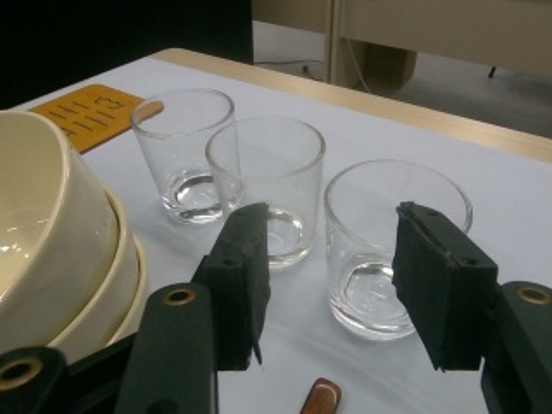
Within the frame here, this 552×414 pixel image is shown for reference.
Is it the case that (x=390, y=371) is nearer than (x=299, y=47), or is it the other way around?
(x=390, y=371)

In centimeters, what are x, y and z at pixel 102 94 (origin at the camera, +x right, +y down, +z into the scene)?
(-22.2, -14.6, 49.6)

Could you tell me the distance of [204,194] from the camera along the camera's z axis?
0.940ft

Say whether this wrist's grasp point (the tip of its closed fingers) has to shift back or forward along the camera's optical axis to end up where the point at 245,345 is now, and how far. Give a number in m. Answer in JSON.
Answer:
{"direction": "back", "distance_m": 0.033}

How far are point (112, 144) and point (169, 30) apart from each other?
3.790ft

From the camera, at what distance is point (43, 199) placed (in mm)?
206

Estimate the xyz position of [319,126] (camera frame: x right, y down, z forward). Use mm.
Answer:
(50, -89, 414)

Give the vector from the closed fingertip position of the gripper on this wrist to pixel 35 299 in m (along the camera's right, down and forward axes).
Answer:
(-0.092, 0.023, 0.012)

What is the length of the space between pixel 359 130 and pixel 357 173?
0.692ft

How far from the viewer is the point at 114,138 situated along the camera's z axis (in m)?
0.413

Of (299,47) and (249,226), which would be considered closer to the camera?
(249,226)

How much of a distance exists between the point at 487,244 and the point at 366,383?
0.486 ft

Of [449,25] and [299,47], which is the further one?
[299,47]

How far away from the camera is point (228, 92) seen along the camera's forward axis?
49.4 centimetres

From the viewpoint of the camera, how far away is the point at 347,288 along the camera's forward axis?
0.199m

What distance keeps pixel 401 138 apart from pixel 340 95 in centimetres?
16.0

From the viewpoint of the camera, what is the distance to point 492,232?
282 millimetres

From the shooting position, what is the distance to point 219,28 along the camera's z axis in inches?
59.17

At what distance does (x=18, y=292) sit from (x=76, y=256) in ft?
0.073

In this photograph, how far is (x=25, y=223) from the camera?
211 mm

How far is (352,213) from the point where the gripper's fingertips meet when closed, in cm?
11.9

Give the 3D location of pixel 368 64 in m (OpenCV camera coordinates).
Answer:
(0.512, -0.786, 2.039)

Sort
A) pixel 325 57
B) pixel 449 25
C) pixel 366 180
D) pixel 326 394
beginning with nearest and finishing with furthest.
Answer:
pixel 326 394, pixel 366 180, pixel 449 25, pixel 325 57

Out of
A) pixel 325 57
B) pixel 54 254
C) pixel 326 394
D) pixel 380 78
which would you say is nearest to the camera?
pixel 54 254

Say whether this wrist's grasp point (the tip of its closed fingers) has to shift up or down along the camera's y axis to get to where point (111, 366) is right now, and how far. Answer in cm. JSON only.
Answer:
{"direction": "down", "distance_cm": 2.0}

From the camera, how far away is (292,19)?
1.802 meters

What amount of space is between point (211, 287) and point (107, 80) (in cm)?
54.8
